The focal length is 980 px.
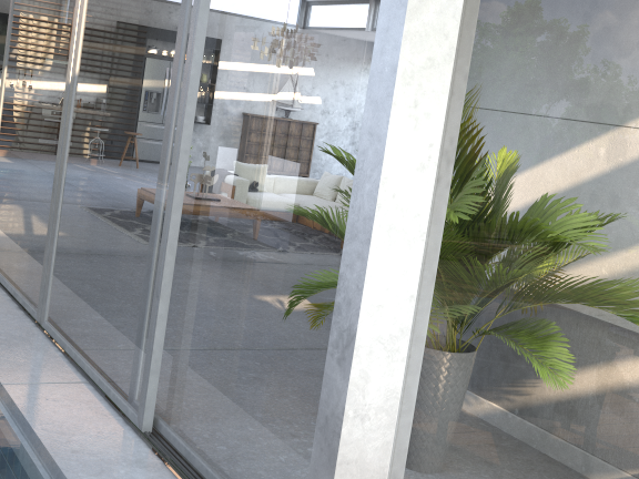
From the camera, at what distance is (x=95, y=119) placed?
17.8 ft

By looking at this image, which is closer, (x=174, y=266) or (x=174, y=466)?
(x=174, y=466)

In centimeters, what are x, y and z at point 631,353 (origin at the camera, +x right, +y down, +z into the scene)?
(119, 43, 379)

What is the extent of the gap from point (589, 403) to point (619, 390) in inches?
6.2

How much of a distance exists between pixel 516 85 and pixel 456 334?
86 cm

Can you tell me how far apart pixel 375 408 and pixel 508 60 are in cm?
121

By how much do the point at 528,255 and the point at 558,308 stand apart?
0.26m

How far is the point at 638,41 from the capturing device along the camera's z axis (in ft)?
11.5

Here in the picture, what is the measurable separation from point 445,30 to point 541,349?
1.24 metres

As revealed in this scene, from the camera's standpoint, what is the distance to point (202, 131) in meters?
4.38

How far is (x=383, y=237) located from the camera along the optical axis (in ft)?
9.96

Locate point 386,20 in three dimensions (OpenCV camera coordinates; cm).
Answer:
(21, -68, 301)

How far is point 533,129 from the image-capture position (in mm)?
3329

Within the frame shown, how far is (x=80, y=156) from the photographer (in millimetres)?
5625

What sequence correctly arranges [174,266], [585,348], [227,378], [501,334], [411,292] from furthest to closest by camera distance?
[174,266] > [227,378] > [585,348] > [501,334] > [411,292]

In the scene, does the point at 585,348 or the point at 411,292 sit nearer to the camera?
the point at 411,292

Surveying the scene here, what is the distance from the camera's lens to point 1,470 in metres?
4.07

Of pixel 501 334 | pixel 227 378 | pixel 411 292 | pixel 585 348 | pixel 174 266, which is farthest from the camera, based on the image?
pixel 174 266

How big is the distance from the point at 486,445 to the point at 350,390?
69cm

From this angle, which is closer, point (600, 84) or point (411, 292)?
point (411, 292)

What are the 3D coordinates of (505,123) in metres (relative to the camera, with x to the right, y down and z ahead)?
(0.62, -0.39, 3.27)

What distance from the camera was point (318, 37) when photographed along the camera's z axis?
354 cm

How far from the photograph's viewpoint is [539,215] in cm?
342
